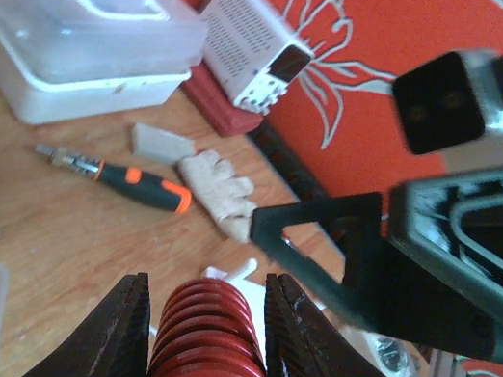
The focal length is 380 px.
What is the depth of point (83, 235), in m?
0.389
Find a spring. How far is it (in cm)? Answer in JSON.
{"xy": [203, 339], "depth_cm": 8.6}
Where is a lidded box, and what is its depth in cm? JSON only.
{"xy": [84, 31], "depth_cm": 38.0}
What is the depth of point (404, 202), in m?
0.087
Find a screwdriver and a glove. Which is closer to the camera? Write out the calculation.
Screwdriver: pixel (122, 178), depth ≈ 43.2 cm
Glove: pixel (218, 189), depth ≈ 53.0 cm
Depths: 43.2 < 53.0
Answer: screwdriver
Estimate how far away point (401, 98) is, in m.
0.184
